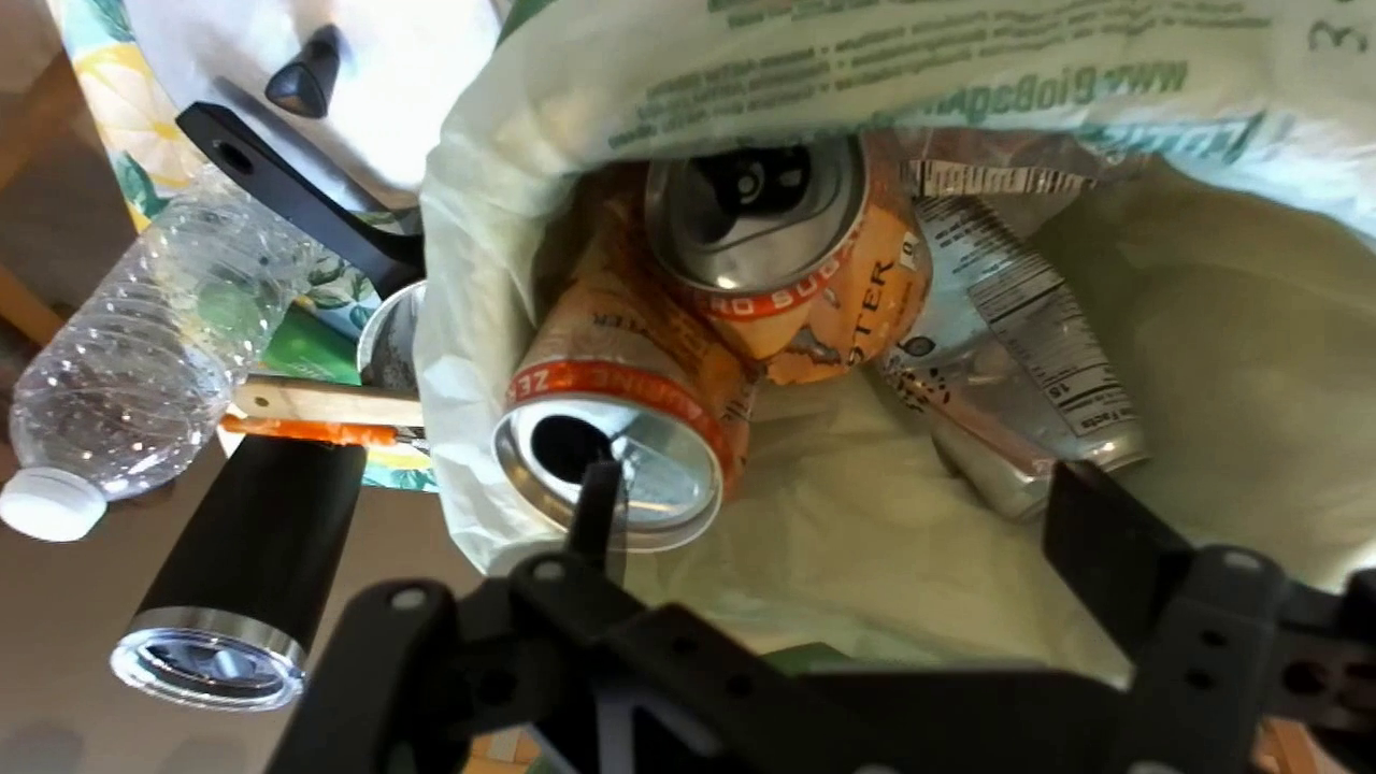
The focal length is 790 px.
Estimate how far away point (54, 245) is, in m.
1.32
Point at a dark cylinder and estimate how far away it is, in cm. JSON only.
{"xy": [217, 641], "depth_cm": 39.3}
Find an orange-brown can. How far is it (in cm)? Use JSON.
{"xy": [632, 388], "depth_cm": 15.8}
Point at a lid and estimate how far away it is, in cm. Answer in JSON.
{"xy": [49, 498], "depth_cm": 27.1}
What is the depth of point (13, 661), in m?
1.22
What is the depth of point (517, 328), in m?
0.17
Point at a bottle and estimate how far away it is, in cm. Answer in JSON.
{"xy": [135, 374], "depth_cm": 30.7}
